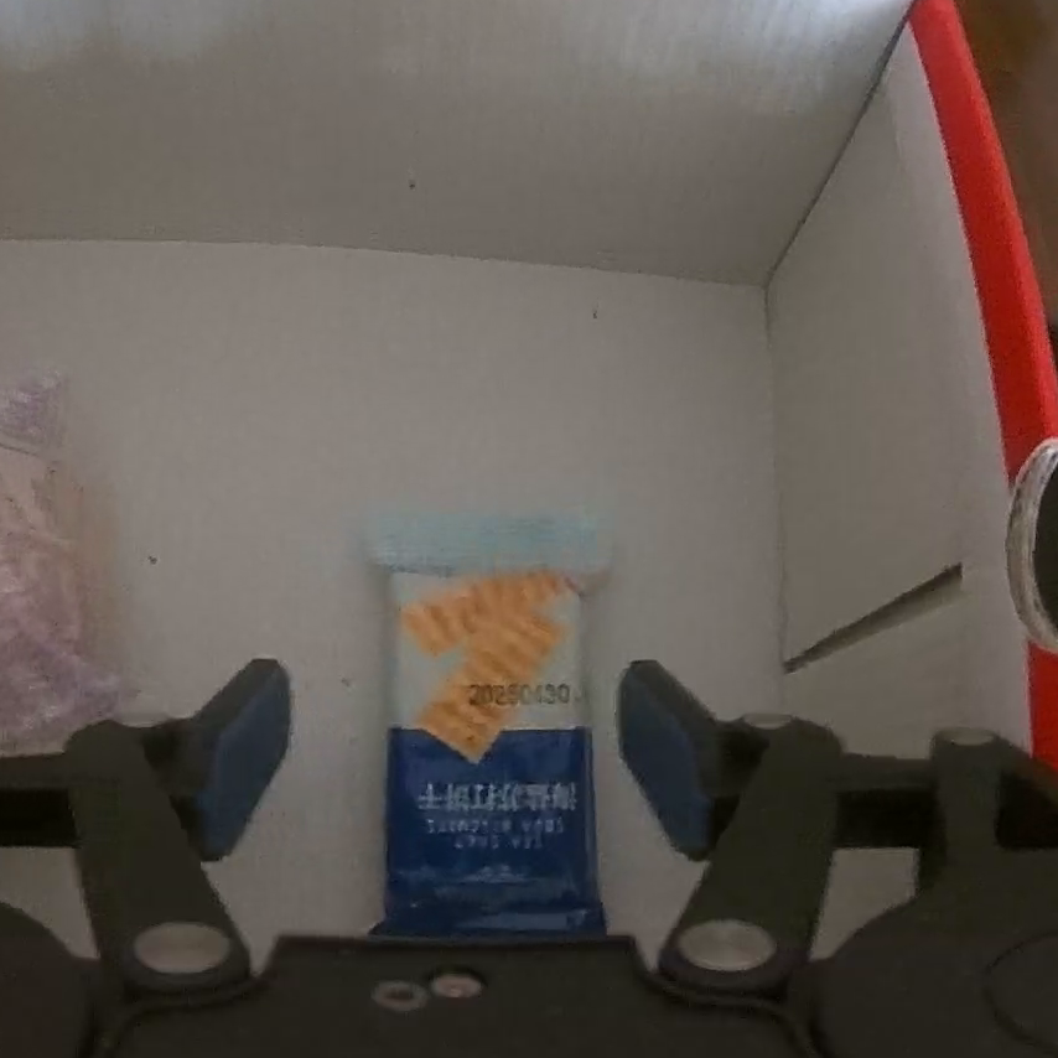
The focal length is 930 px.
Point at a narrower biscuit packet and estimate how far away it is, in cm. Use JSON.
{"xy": [488, 695], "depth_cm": 17.6}
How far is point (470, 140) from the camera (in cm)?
19.2
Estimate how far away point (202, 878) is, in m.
0.065
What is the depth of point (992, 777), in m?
0.078
